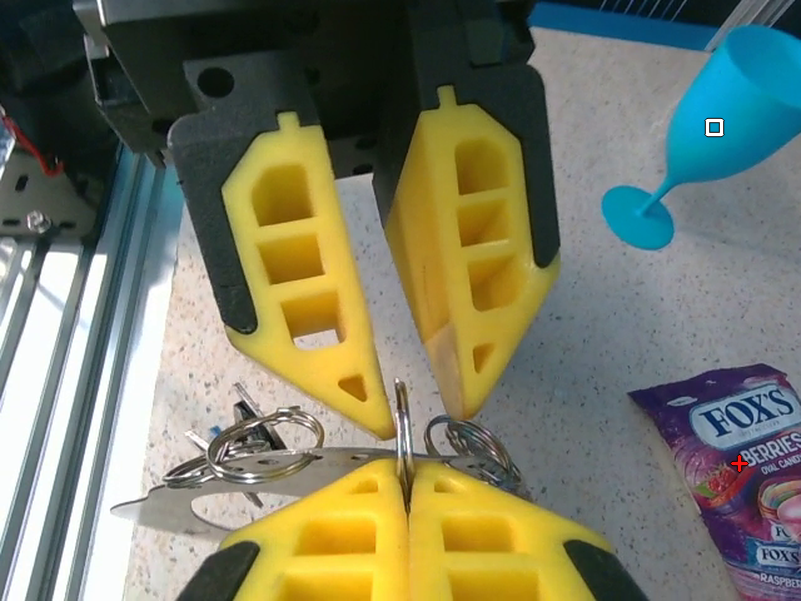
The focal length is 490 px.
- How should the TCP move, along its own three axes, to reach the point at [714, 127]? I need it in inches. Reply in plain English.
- To get to the point at [714, 127]: 8.4 inches to the right, 1.4 inches up and 11.4 inches forward.
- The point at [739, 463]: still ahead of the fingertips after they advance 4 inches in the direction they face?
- yes
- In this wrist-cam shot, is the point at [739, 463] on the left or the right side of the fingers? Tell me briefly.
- Confirmed: right.
